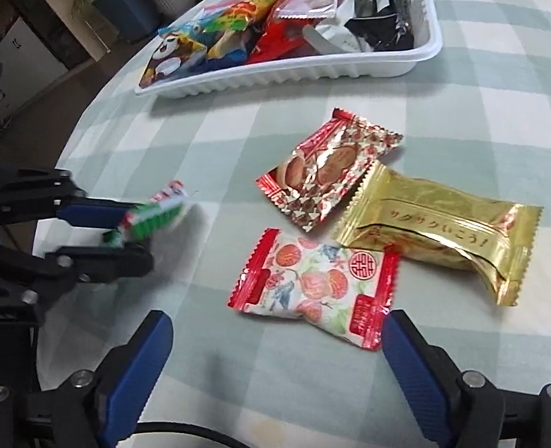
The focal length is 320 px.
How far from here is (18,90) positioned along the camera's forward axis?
105.37 inches

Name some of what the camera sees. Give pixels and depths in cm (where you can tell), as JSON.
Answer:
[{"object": "round table", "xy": [535, 102], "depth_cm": 14.5}, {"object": "gold packet", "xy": [441, 227], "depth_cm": 11.8}, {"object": "white ribbed tray", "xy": [300, 67], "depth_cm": 20.1}, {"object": "red patterned packet", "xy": [326, 170], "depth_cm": 16.0}, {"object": "black cable", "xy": [221, 436]}]

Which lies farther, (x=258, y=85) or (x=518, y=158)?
(x=258, y=85)

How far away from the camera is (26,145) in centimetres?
208.5

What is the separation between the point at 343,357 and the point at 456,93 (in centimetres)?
17.2

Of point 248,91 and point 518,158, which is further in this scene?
point 248,91

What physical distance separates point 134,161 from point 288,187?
16.4 centimetres

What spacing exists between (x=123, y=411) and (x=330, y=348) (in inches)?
3.44

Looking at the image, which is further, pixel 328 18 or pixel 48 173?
pixel 328 18

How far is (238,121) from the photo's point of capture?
0.747 ft

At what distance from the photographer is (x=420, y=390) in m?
0.075

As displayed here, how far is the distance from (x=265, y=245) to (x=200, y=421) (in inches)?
3.59

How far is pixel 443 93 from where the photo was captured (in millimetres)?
174

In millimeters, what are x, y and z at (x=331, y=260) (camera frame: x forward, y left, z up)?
(138, -25, -16)

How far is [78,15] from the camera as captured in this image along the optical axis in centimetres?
191.6

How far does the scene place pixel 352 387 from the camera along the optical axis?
115 millimetres

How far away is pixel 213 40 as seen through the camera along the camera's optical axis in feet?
0.791

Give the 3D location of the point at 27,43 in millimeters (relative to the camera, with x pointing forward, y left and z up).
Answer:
(2086, 2473, 1816)
